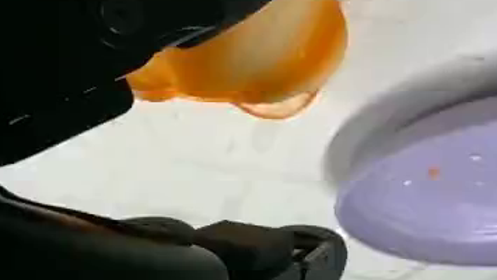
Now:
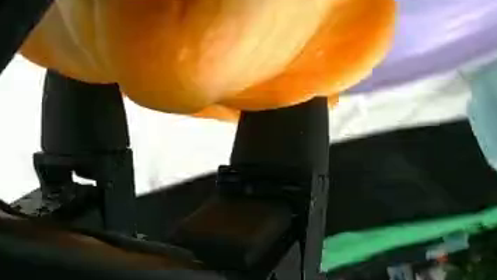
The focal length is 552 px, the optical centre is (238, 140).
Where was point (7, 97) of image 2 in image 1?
[113, 158]
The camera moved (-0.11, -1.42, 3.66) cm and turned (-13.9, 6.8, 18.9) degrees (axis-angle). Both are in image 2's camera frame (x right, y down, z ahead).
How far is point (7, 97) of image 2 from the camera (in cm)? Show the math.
Match in image 1: (113, 158)
Lens distortion: small
With the camera's turn undone = (113, 158) rotated by (13.9, -6.8, -18.9) degrees = (32, 76)
Disparity in x = 32 - 7 = 25 px
Pixels from centre = 32 - 238 = -206 px
Depth = (focal length · move right - pixels from centre · move ahead) / disparity = (552 · (-0.11) - (-206) · 3.66) / 25 = (-60.72 - (-753.96)) / 25 = 693.24 / 25 = 27.7 cm
